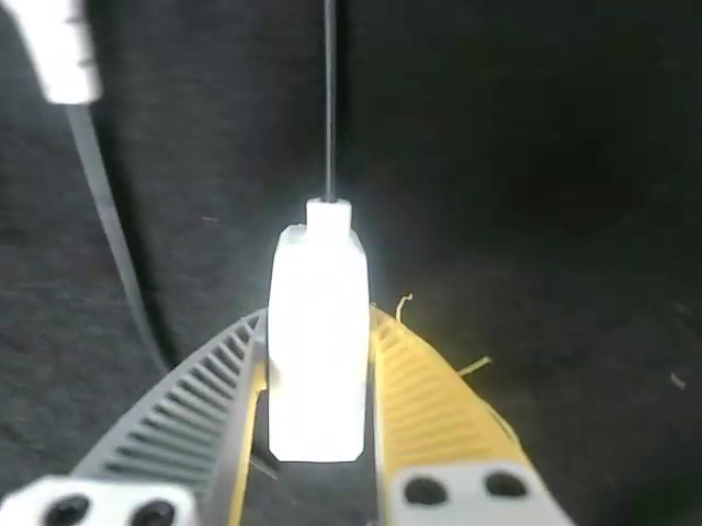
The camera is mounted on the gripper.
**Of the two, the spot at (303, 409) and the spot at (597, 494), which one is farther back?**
the spot at (597, 494)

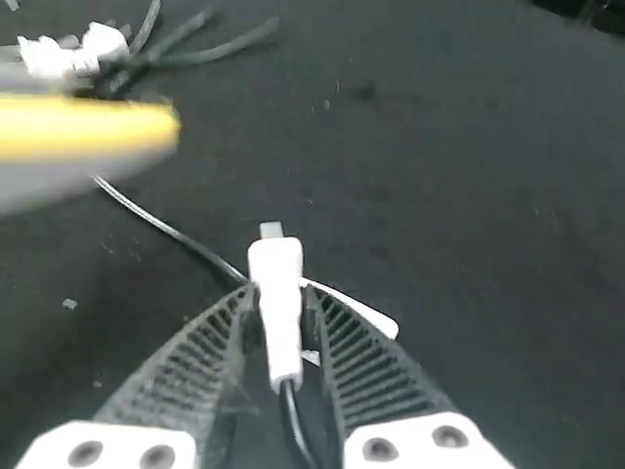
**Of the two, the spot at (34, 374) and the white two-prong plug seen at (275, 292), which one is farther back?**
the spot at (34, 374)

